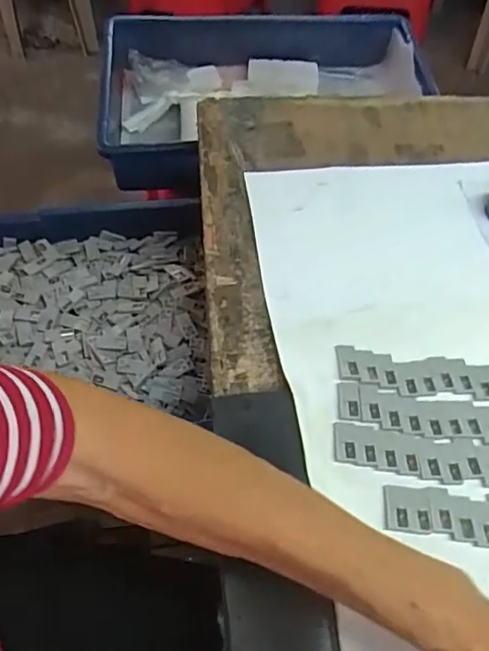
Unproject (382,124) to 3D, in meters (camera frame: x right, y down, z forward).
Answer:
(0.137, -0.200, 0.574)

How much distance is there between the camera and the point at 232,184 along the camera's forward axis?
0.503 m

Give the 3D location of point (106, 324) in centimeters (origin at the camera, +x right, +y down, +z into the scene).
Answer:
(-14.1, -0.1, 56.8)

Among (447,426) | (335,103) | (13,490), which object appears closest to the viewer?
(13,490)

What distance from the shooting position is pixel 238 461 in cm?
27.4

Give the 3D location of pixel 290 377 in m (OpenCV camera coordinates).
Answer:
(0.032, 0.036, 0.385)

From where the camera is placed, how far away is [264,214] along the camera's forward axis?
0.484 meters

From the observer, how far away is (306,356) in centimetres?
39.8

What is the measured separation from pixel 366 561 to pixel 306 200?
12.96 inches

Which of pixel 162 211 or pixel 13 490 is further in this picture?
pixel 162 211

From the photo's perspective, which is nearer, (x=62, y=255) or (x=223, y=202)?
(x=223, y=202)

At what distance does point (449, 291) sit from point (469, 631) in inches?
10.77

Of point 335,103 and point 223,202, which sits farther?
point 335,103

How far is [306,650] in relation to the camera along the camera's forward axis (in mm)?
282

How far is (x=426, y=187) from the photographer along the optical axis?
20.23 inches

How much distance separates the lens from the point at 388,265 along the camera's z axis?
0.458m

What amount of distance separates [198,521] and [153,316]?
340mm

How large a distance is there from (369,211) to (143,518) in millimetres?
334

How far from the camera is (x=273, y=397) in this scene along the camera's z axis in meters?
0.370

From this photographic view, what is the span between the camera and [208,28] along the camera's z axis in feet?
2.851

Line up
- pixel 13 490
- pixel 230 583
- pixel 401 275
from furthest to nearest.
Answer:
1. pixel 401 275
2. pixel 230 583
3. pixel 13 490

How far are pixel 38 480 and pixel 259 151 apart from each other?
395 millimetres

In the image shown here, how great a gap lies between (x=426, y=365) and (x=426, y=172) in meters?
0.218
